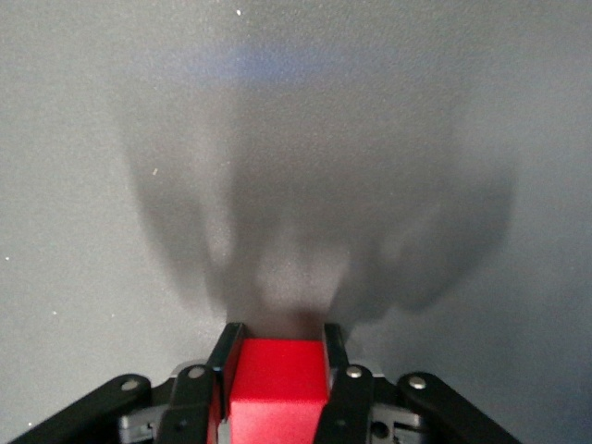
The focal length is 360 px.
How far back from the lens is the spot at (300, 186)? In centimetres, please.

13.1

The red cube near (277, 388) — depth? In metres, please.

0.127

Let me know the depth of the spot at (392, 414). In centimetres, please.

10.4

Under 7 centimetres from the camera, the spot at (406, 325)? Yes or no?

no

